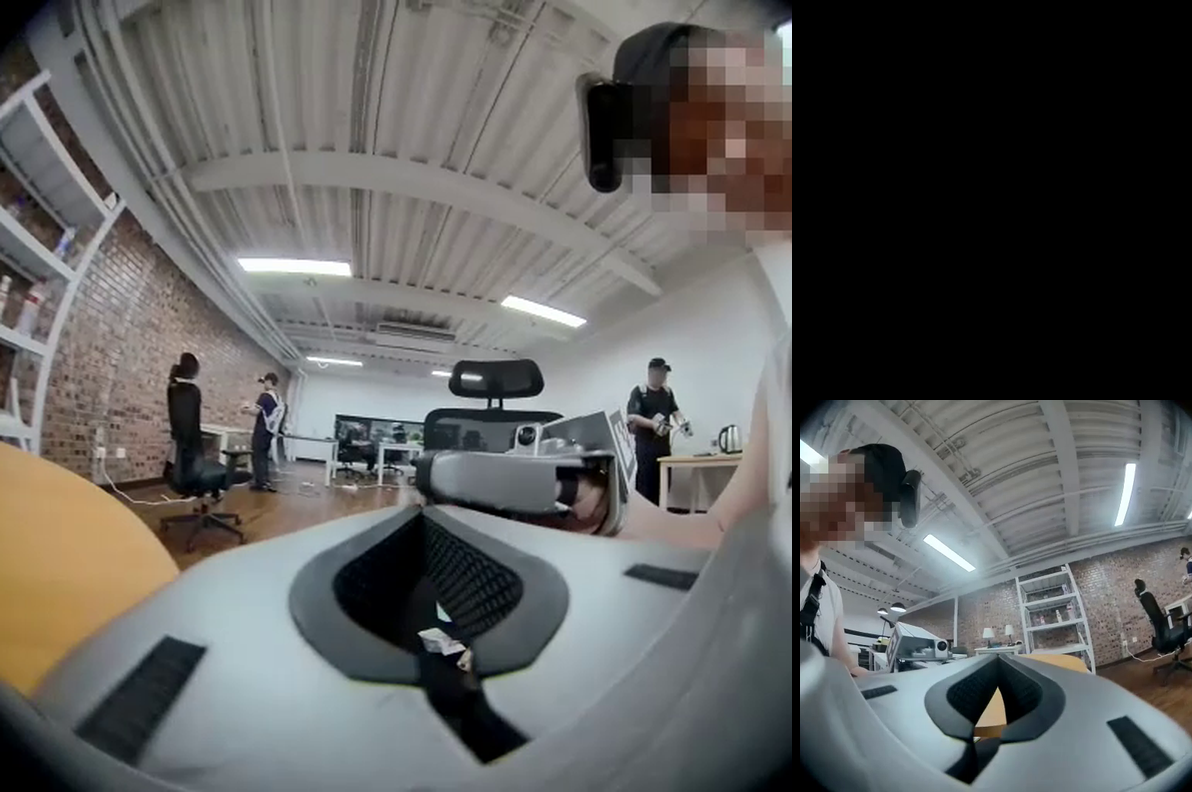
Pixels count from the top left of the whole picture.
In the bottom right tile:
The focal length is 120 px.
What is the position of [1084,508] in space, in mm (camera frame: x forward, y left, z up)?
(1550, -1718, 1708)

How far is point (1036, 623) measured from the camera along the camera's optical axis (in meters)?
2.254

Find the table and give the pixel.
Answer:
[1056, 663]

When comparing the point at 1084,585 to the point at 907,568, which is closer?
the point at 1084,585

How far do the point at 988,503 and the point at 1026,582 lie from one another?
1516mm

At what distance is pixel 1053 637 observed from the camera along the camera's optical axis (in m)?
2.037

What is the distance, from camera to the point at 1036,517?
6.085 ft

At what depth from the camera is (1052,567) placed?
2451 mm

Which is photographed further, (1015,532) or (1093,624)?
(1015,532)

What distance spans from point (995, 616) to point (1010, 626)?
85.9 cm

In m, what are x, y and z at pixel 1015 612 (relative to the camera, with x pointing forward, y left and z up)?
(2.533, -0.434, -0.369)

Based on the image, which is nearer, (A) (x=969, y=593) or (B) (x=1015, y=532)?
(B) (x=1015, y=532)

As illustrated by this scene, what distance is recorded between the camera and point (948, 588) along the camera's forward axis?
3.563m

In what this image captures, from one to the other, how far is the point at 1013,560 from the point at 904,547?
2.494 meters

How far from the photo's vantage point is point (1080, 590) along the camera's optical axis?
6.677ft

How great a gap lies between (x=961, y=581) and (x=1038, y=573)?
207.9 centimetres

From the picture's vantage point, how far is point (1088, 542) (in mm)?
1905

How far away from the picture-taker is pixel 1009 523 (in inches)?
78.69
